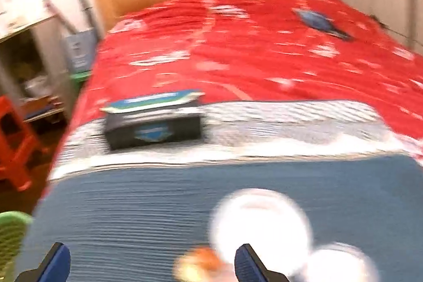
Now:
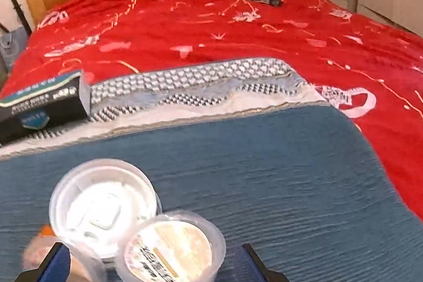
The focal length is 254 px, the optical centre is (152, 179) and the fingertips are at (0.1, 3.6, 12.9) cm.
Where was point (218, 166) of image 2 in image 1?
[334, 204]
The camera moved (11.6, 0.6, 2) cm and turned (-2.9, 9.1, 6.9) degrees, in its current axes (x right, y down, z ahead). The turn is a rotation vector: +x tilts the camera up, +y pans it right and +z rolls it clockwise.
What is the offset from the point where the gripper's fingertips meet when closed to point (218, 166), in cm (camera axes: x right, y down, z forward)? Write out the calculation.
In image 1: (334, 204)
Lens distortion: too large to triangulate
Depth by eye ≈ 25.9 cm
Right of the camera ≈ 6.9 cm
Down from the camera ≈ -1.4 cm
From the fingertips = (right, down, depth) - fingertips = (6.9, -1.4, 25.9) - (0.1, 3.6, 12.9) = (6.8, -5.0, 13.0) cm
Between the fingers? no
